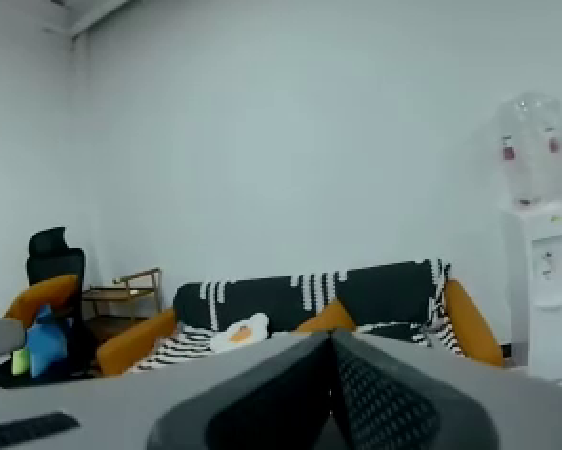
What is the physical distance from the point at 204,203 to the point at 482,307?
1.626 metres

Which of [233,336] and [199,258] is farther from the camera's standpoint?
[199,258]

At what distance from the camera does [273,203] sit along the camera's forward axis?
5.078 feet

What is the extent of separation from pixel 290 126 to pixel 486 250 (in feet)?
3.877

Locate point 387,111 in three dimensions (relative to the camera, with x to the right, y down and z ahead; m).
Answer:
(0.508, -0.550, 1.260)

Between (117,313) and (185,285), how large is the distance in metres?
0.715

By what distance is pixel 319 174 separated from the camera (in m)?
1.434

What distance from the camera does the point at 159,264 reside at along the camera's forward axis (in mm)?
1908

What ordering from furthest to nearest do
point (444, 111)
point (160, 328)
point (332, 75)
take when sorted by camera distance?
point (160, 328) > point (332, 75) > point (444, 111)

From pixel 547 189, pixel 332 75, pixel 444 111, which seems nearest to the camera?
pixel 547 189

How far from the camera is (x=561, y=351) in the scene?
0.865 meters

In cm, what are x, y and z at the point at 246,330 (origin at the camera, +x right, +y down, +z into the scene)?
(-17.7, 52.4, 143.0)

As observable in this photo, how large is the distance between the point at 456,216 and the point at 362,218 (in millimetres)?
460

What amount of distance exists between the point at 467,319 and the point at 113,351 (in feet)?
5.036

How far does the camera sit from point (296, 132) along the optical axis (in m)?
1.446

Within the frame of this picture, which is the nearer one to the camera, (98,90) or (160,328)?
(160,328)

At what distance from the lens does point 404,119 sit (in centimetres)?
123.6

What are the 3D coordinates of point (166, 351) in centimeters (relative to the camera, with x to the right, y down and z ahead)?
(-60.8, 66.3, 147.0)

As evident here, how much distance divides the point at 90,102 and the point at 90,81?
178 millimetres

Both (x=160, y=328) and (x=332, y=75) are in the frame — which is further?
(x=160, y=328)

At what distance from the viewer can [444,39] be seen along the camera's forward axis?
1092 mm

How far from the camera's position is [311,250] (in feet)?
4.946

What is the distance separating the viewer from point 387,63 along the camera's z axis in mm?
1221
